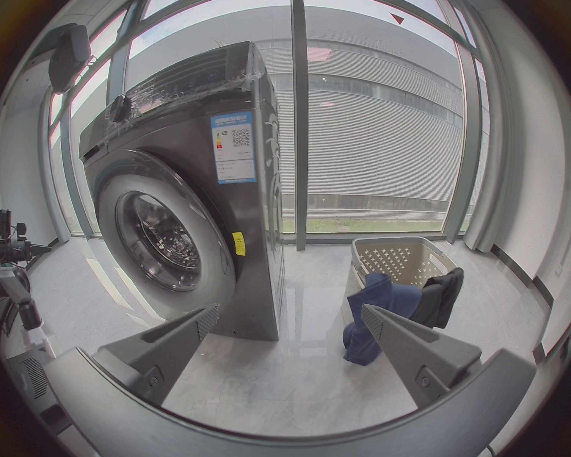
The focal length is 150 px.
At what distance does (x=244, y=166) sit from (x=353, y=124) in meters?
0.962

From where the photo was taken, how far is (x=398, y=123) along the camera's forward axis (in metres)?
0.788

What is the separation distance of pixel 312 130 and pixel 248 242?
88.5cm

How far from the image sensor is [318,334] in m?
0.553

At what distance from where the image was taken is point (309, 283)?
811mm

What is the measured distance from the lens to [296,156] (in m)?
0.803

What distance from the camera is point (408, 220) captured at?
3.673 feet

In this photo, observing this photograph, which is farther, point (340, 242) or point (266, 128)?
point (340, 242)

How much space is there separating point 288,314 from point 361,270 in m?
0.408

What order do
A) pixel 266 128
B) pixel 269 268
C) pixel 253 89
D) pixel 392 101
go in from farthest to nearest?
pixel 392 101
pixel 269 268
pixel 266 128
pixel 253 89

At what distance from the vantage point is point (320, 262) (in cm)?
96.3

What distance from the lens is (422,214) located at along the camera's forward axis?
3.568 ft

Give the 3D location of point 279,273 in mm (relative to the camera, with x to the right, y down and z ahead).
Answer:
(-22, 152, 510)

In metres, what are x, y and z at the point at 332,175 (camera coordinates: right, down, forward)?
(0.316, -0.358, 0.991)

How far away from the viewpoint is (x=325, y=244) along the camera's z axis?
113.8 centimetres

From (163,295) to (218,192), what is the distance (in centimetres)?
40.8

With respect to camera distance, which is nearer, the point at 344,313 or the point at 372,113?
the point at 344,313

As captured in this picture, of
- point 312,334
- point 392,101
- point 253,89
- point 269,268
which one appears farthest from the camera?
point 392,101

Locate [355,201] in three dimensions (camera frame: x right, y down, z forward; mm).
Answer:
(508, -197, 1069)

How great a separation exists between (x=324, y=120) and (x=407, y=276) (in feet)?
3.230

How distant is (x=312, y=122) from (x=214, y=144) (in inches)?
33.92

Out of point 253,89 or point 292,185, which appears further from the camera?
point 292,185

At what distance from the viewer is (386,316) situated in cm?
7.8
